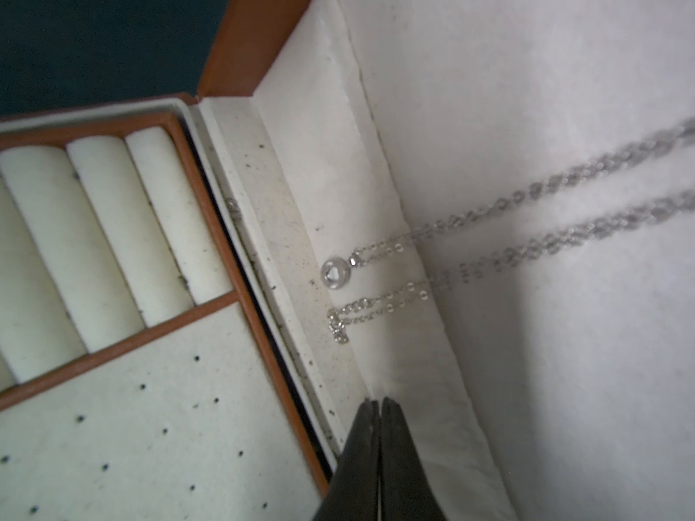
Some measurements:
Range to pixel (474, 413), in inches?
3.5 inches
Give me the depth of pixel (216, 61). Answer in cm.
9.6 centimetres
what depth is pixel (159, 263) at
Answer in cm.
10.5 centimetres
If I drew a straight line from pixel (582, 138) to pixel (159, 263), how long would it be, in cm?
12.4 centimetres
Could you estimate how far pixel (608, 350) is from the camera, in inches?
2.4 inches
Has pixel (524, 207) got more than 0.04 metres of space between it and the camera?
yes
